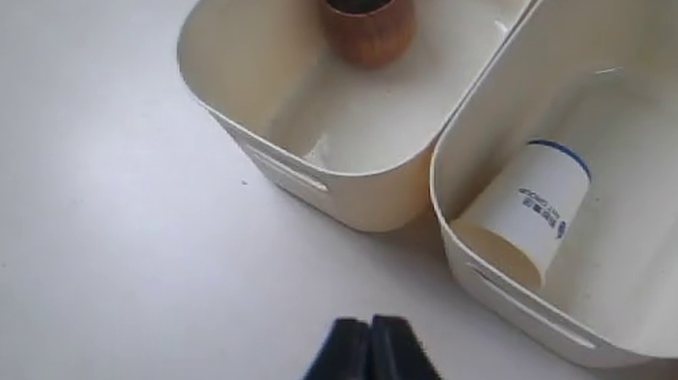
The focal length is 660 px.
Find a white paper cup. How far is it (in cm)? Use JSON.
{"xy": [517, 222], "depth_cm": 41.6}
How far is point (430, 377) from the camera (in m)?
0.09
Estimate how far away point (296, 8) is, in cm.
50.0
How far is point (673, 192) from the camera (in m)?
0.48
